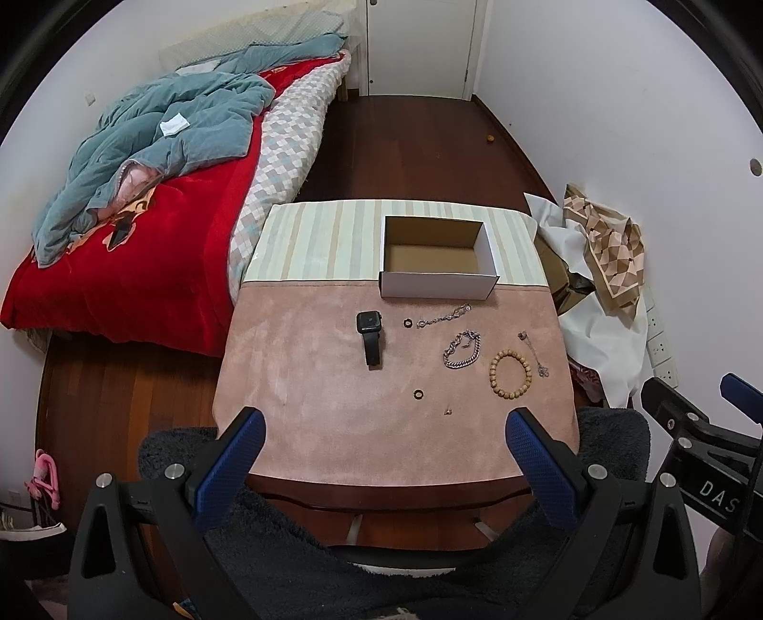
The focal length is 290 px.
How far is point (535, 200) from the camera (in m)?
0.987
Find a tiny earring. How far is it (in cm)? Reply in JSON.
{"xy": [448, 409], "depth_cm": 39.7}
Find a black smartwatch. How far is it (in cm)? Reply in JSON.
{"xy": [369, 334], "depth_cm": 40.1}
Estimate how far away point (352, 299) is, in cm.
47.7
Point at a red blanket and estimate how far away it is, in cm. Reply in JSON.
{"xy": [142, 266], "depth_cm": 46.4}
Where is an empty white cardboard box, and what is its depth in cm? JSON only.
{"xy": [438, 282], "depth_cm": 43.5}
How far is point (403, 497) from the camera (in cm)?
34.2
